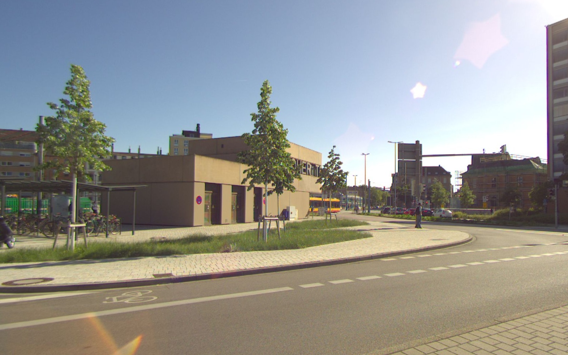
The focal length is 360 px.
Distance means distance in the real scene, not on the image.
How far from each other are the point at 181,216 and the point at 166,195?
74.4 inches

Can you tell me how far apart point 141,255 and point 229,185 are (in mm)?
16477

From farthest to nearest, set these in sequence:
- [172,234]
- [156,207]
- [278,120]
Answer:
[156,207], [172,234], [278,120]

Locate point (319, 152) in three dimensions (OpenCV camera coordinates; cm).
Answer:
(431, -291, 4305)

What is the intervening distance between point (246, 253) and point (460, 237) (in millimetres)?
9490

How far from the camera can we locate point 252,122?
43.8ft

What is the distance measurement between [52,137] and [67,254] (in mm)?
3825

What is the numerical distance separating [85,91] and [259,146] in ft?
20.3

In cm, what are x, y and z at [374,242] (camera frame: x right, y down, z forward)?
(333, 229, 1277)

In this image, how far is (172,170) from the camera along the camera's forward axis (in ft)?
80.4

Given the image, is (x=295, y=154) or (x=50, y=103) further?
(x=295, y=154)

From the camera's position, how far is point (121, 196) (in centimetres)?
2663

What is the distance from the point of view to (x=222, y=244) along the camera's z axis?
12.3m

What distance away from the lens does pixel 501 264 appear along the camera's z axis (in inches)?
321

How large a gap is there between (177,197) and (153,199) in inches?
89.0

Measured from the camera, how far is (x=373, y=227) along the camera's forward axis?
21881 mm

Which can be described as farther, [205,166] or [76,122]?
[205,166]

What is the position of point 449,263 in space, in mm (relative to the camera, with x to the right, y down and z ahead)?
(4039, 2010, 8377)

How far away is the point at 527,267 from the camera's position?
763cm

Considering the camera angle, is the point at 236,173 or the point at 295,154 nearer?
the point at 236,173

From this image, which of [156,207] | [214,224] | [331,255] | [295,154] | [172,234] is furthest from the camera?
[295,154]

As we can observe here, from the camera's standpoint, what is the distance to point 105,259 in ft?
32.0

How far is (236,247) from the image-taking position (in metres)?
11.7
